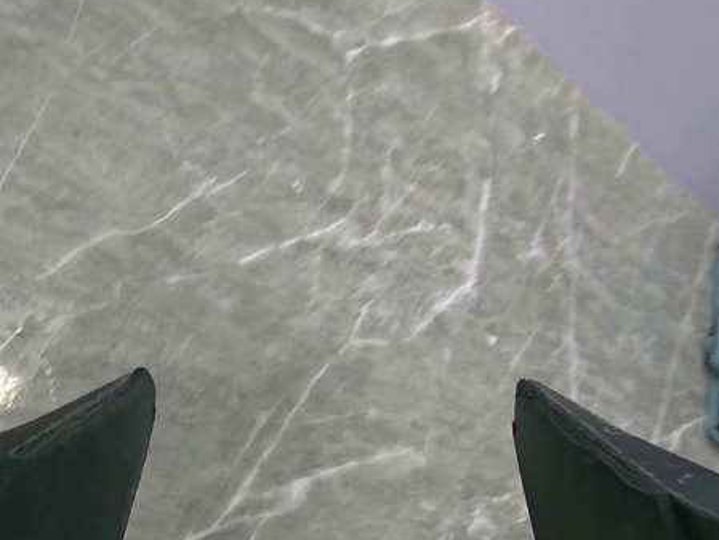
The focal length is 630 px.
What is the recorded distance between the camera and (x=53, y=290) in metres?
0.296

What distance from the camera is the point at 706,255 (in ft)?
2.179

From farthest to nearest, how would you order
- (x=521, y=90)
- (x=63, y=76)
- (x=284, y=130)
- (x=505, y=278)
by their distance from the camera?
(x=521, y=90)
(x=505, y=278)
(x=284, y=130)
(x=63, y=76)

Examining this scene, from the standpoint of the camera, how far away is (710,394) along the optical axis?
1.951 ft

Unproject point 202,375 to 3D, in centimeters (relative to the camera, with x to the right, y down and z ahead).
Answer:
(-8.2, 5.6, 32.5)

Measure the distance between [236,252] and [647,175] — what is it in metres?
0.461

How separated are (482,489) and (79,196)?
304 millimetres

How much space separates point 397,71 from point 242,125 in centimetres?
14.5

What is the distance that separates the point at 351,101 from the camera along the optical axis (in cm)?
43.6

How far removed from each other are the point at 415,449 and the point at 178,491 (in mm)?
152

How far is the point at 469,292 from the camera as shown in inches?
17.74

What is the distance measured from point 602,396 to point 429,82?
0.286 metres

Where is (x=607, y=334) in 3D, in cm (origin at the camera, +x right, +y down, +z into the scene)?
(21.1, 5.5, 53.0)

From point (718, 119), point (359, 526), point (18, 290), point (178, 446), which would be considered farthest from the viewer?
point (718, 119)

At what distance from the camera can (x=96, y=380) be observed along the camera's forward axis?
29.5cm

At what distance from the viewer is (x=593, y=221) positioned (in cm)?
56.0

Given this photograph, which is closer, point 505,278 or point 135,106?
point 135,106

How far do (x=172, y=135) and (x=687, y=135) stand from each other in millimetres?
502

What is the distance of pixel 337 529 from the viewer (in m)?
0.343

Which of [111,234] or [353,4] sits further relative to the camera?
[353,4]

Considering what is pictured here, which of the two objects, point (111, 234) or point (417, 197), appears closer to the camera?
point (111, 234)

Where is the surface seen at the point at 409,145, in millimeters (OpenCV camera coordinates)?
(35, -89, 457)

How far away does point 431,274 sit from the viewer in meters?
0.435
